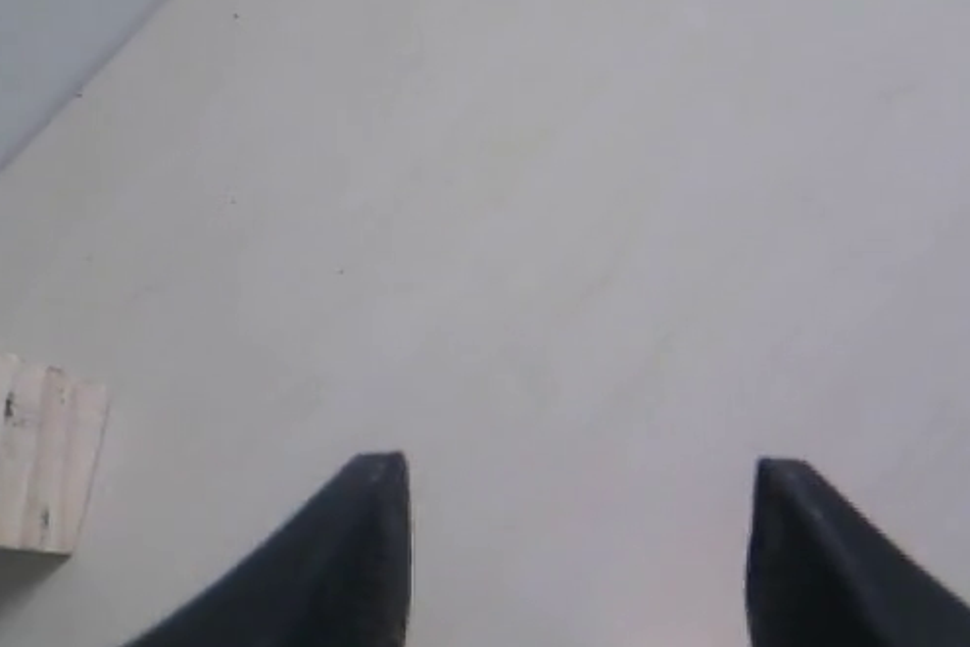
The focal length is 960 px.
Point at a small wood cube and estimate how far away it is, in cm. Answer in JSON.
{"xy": [30, 420], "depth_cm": 26.7}
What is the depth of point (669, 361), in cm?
25.9
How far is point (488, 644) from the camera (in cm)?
24.3
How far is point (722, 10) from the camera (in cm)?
29.5
